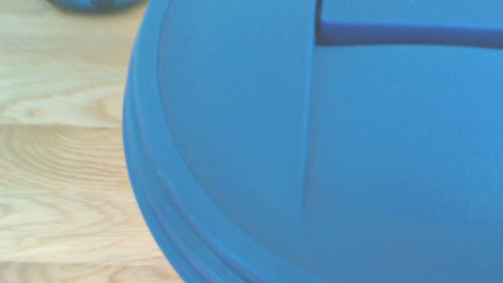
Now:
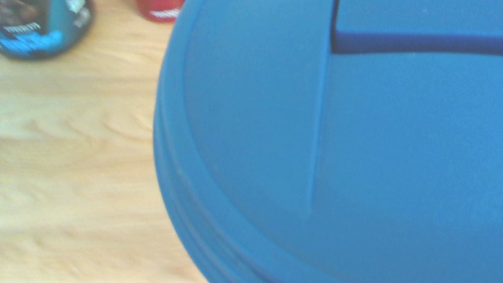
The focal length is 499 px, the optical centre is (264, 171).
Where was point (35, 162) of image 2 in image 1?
[104, 160]
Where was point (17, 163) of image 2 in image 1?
[78, 161]
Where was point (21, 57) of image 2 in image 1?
[81, 8]
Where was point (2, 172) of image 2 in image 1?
[56, 173]
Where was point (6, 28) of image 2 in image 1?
out of view
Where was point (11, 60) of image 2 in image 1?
[66, 12]
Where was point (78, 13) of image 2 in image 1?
out of view
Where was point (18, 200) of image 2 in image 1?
[81, 216]
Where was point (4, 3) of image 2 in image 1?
out of view
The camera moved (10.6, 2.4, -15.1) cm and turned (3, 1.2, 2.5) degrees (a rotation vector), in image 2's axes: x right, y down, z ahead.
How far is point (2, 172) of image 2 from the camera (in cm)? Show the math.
In image 1: (56, 173)
Lens distortion: small
Without the rotation = (56, 173) rotated by (-3, -1.2, -2.5) degrees = (44, 209)
Parallax in x = 44 - 2 = 42 px
Pixels from centre = 44 - 264 = -220 px
Depth = (focal length · move right - pixels from centre · move ahead) / parallax = (499 · 10.6 - (-220) · (-15.1)) / 42 = (5289.4 - 3322) / 42 = 1967.4 / 42 = 46.8 cm
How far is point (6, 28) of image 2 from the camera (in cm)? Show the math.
In image 1: out of view, so can't triangulate
Depth ≈ 49.6 cm
